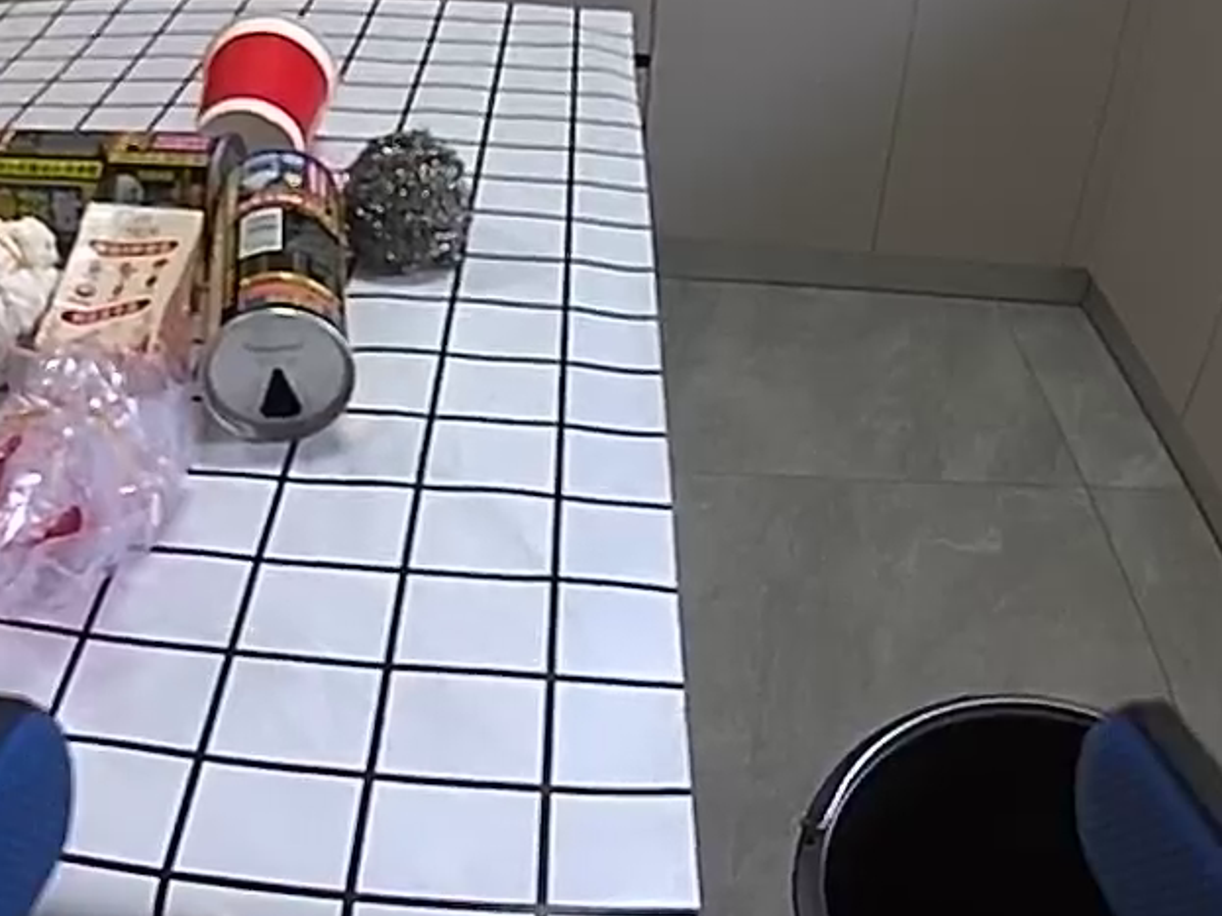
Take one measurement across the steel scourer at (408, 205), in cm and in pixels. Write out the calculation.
Physical size ≈ 6.3 cm
Endpoints: (408, 128), (408, 277)
Size in the image = 277 - 128 = 149 px
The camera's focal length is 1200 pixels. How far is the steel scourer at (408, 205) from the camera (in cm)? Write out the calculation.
Depth = focal length × physical size / size in the image = 1200 × 6.3 / 149 = 50.7 cm
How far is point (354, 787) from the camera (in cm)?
28.0
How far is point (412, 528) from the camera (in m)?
0.36
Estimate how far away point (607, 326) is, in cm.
46.1
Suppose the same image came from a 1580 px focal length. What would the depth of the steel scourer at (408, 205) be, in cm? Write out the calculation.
Depth = focal length × physical size / size in the image = 1580 × 6.3 / 149 = 66.8 cm
